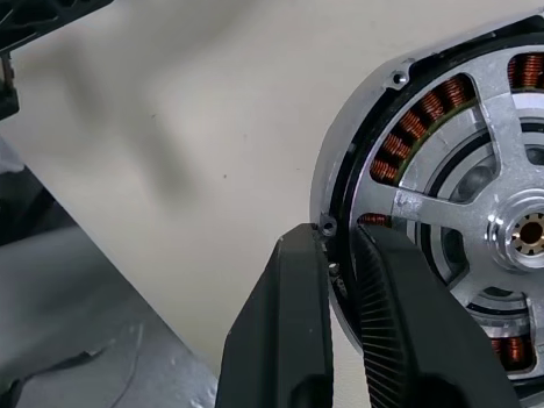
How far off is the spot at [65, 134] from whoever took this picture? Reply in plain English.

7.9 inches, roughly.

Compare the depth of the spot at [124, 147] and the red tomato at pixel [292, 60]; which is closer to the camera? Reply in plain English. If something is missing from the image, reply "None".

None

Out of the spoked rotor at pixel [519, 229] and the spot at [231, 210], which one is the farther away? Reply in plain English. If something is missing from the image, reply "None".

The spot at [231, 210] is the farther one.

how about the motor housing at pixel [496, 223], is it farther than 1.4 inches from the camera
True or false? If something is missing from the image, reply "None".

true

